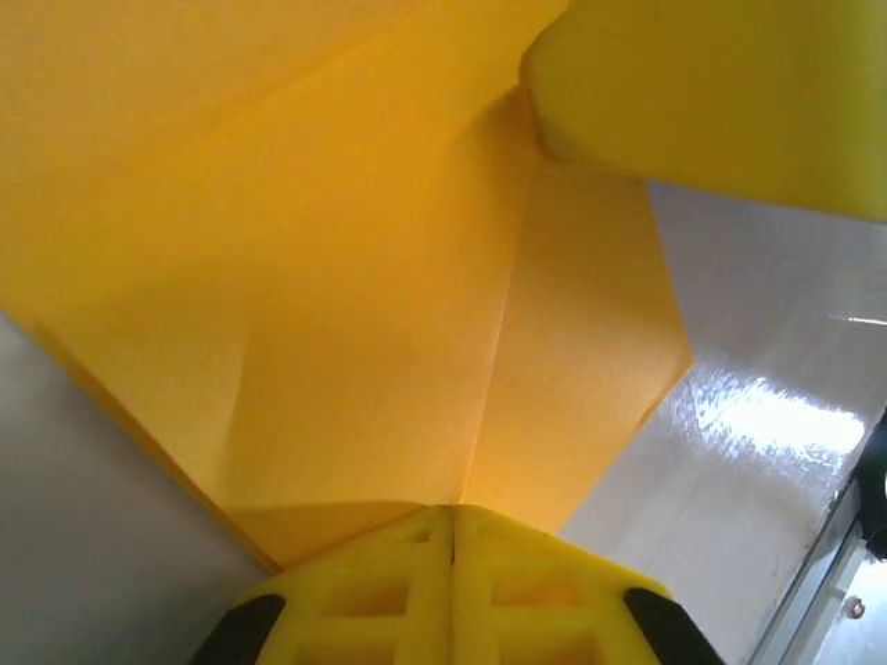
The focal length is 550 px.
(1) How much should the end effector move right or left, up or down, and forward or back to get to the orange-yellow paper at (355, 311)? Reply in plain English.
Solution: The move that takes the tool tip to the orange-yellow paper at (355, 311), in its own frame, is 1.4 cm to the left, 4.1 cm up and 0.1 cm forward.
